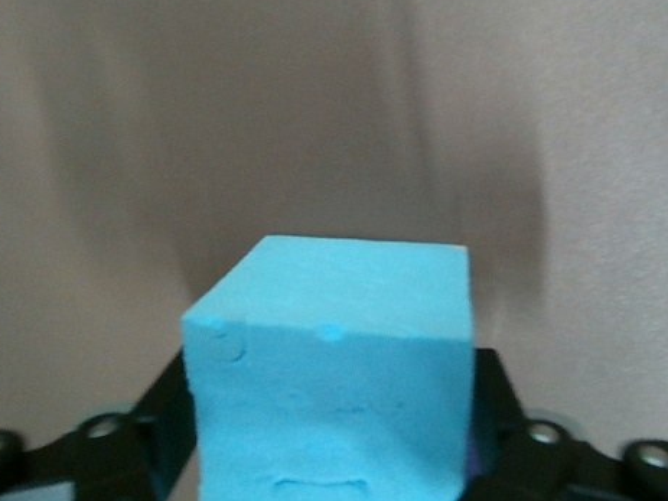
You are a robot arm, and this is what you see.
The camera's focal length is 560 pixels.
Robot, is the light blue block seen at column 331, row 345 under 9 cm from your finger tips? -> Yes
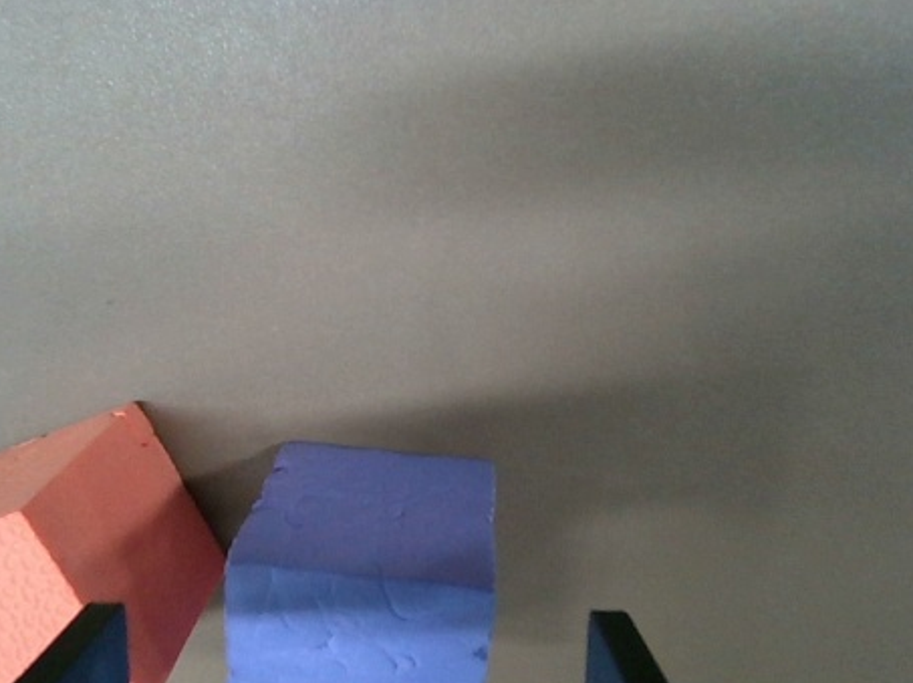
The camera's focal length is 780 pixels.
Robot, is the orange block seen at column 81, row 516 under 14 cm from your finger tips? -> Yes
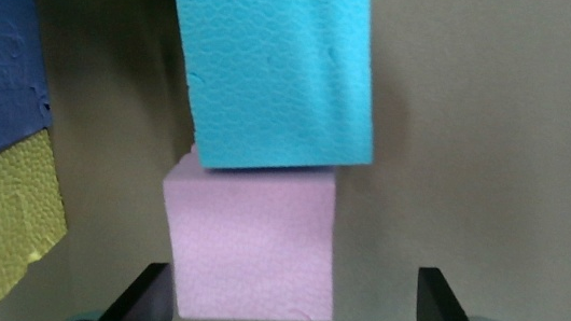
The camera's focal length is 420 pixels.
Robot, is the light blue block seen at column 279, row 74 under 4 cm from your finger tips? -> No
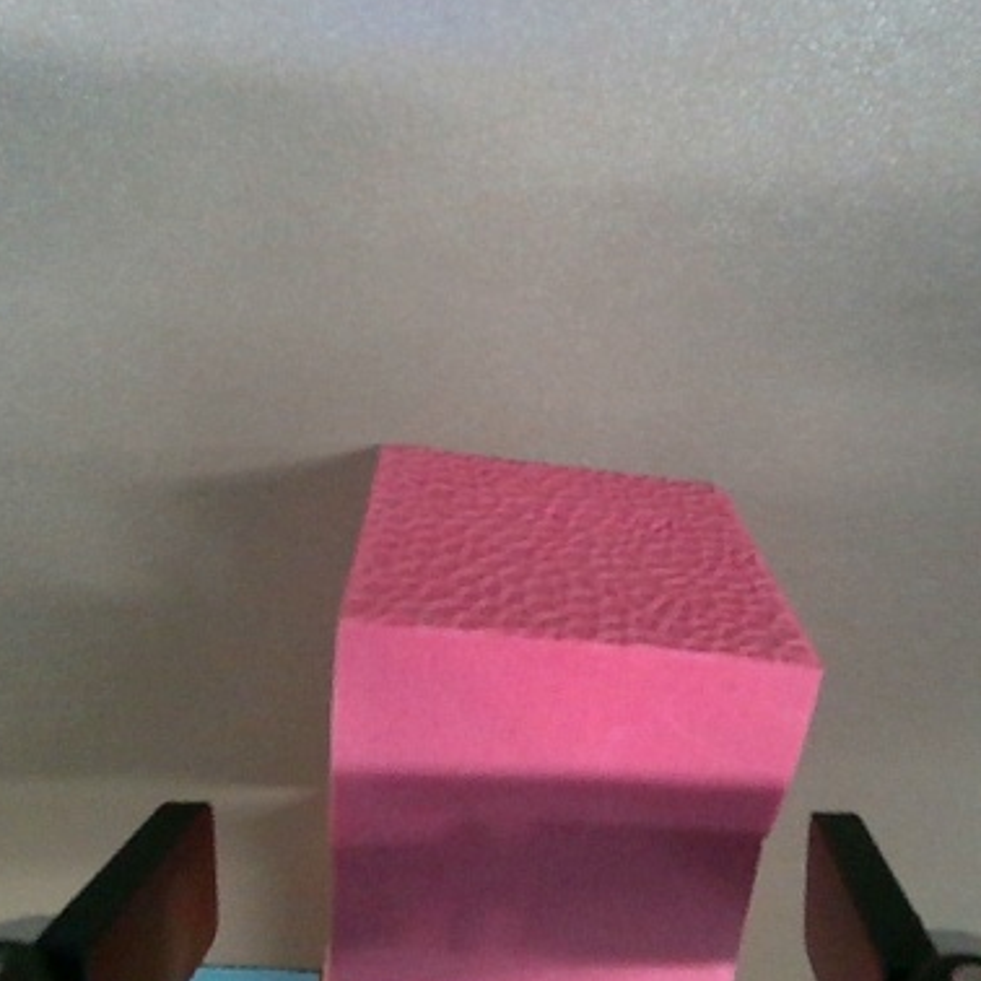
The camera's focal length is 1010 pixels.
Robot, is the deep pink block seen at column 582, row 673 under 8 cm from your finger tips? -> Yes
